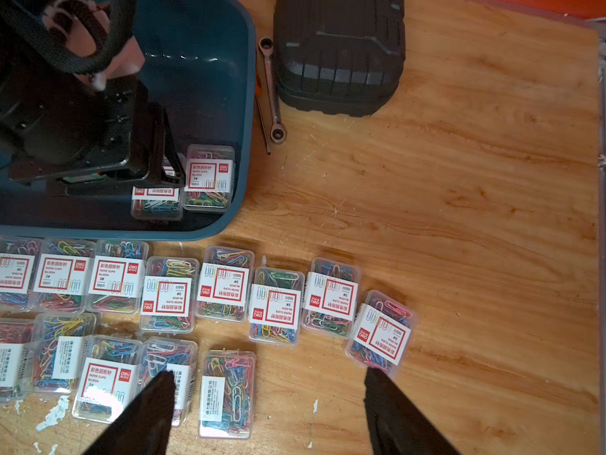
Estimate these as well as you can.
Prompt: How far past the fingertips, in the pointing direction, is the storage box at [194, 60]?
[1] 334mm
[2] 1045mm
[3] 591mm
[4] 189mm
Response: [1]

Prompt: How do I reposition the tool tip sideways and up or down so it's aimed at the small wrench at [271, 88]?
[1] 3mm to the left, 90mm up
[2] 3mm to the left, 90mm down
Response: [1]

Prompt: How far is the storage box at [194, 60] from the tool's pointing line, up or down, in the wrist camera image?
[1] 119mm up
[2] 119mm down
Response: [1]

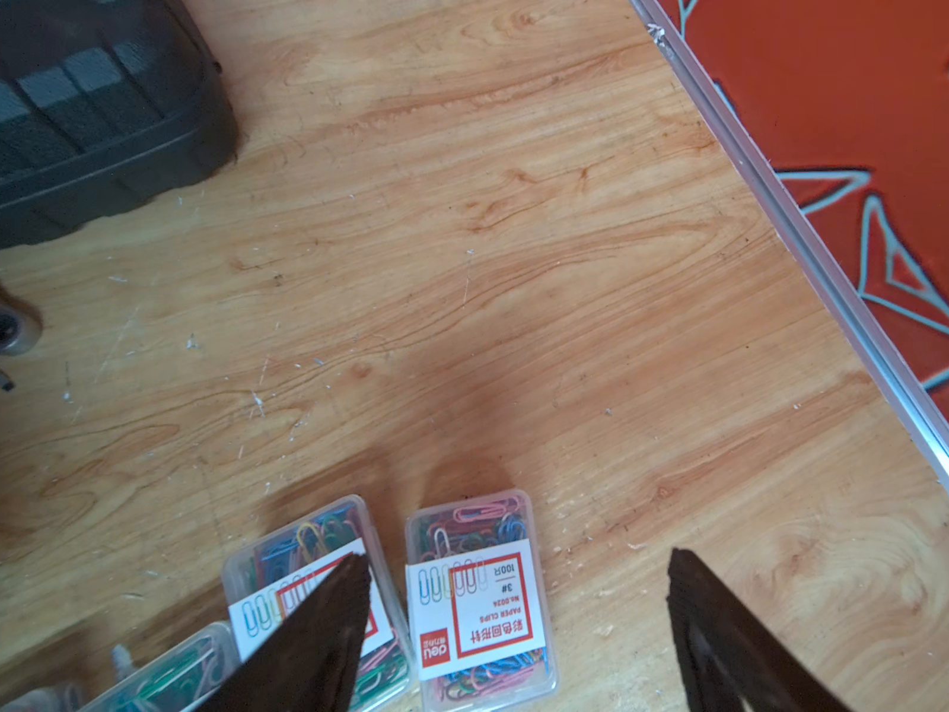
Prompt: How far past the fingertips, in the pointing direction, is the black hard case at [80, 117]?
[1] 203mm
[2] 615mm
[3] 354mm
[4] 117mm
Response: [4]

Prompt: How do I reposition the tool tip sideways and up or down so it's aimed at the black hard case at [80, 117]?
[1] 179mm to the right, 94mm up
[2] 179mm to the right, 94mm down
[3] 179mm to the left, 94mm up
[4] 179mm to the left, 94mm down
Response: [3]

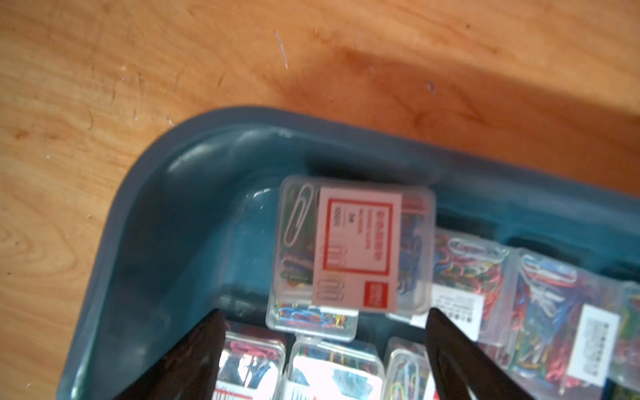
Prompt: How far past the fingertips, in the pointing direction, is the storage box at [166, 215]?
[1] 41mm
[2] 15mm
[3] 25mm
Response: [2]

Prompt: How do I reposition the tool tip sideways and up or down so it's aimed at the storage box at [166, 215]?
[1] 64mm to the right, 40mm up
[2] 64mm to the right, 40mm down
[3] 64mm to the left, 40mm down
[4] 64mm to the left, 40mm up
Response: [4]

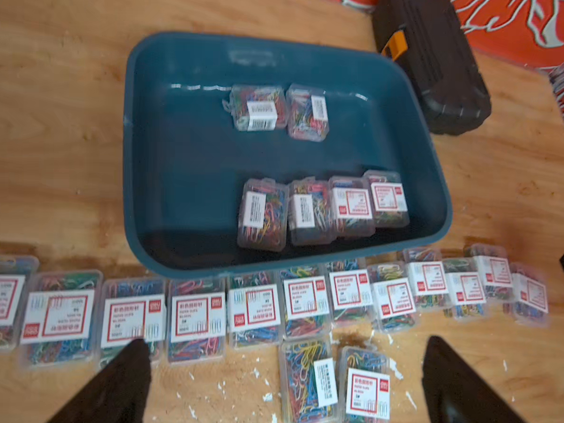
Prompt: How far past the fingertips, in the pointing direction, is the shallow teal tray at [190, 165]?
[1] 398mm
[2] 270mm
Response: [2]

